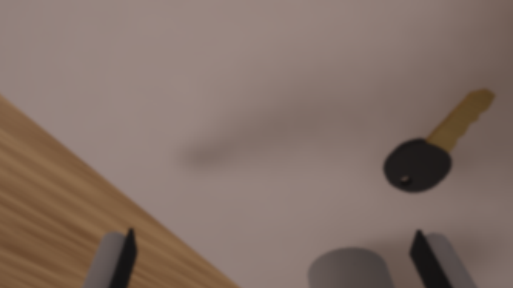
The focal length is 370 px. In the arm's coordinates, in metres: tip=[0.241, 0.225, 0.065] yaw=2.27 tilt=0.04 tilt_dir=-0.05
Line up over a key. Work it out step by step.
Key: pixel (435, 148)
Going straight down, the gripper lands at: (270, 176)
Error right in the image ≈ 0.051 m
Error up in the image ≈ 0.016 m
Image right, in the arm's axes = (cos(yaw), sin(yaw)) = (cos(2.27), sin(2.27)) = (-0.644, 0.765)
Image up, in the arm's axes = (-sin(yaw), cos(yaw)) = (-0.765, -0.644)
Move = error right × image right + error up × image up = 0.051 × (-0.644, 0.765) + 0.016 × (-0.765, -0.644) = (-0.045, 0.029) m
New position = tip + move = (0.241, 0.225) + (-0.045, 0.029) = (0.196, 0.254) m
Distance to move = √((-0.045)² + 0.029²) = 0.054 m
Lined up to begin with (within 0.02 m)? 0.054 ≥ 0.02, so no
